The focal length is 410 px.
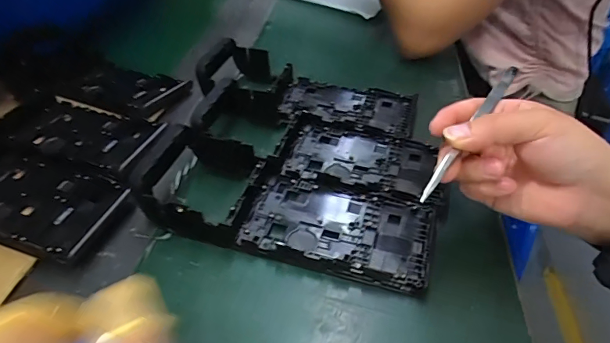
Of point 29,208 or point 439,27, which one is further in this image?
point 439,27

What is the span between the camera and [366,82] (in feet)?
1.675

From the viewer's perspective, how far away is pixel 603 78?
1.406m

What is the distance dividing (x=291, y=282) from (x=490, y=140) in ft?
0.523

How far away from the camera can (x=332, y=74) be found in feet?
1.726

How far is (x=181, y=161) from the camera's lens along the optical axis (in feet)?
1.234

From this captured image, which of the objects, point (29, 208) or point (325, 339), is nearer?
point (325, 339)

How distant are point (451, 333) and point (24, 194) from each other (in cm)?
33.0

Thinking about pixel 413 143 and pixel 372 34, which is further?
pixel 372 34

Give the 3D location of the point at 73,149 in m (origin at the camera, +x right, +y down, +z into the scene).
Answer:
(-0.208, -0.020, 0.370)

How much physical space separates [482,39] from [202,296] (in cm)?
54.7

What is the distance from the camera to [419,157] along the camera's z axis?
0.368m

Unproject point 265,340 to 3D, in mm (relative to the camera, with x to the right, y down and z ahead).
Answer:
(-24, 106, 257)

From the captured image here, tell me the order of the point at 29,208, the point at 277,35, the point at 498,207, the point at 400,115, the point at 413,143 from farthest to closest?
the point at 277,35, the point at 400,115, the point at 413,143, the point at 29,208, the point at 498,207

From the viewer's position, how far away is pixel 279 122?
40.6cm

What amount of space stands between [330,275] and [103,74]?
363 millimetres

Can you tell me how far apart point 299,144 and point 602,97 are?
4.919ft

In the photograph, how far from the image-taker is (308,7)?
25.27 inches

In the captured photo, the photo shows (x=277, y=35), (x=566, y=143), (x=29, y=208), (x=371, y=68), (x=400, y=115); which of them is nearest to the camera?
(x=566, y=143)

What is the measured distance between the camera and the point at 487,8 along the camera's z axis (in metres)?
0.525

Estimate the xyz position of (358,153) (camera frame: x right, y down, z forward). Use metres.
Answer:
(0.048, -0.016, 0.372)

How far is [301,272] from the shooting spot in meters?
0.293

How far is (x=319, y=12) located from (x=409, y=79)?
0.720ft
